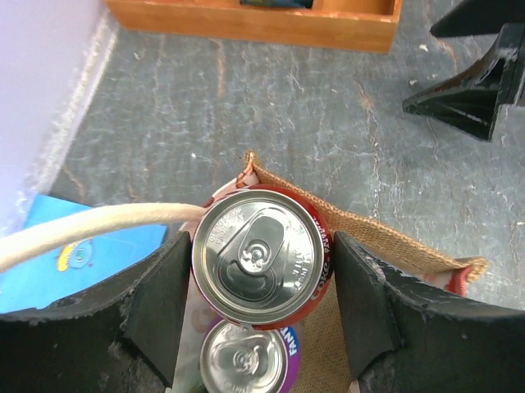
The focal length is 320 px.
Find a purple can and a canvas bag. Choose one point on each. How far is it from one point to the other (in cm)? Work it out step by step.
Purple can: pixel (243, 359), depth ≈ 19.3 cm
Canvas bag: pixel (323, 372), depth ≈ 28.4 cm
Gap across the image ≈ 8.7 cm
Depth gap = 28.4 - 19.3 = 9.1 cm
Total distance = √(gap across the image² + depth gap²) = √(8.7² + 9.1²) = 12.6 cm
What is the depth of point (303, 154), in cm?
34.5
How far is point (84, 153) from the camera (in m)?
0.384
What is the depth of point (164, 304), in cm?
10.2
